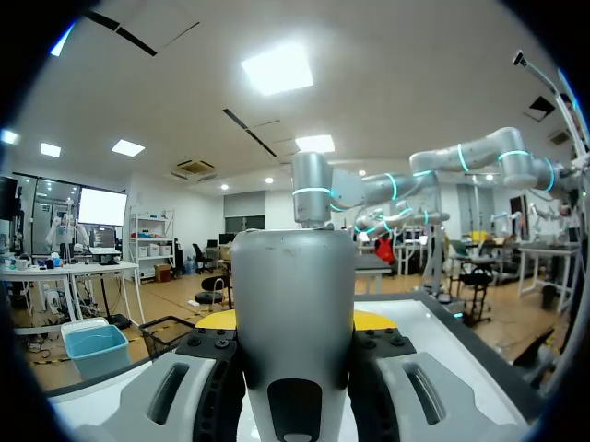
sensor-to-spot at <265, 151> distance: 3.39m
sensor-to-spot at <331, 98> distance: 1.95m
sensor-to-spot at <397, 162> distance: 3.64m
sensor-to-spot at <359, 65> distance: 1.36m
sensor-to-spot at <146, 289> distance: 2.69m
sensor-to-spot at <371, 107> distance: 2.05m
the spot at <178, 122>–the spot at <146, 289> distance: 2.97m
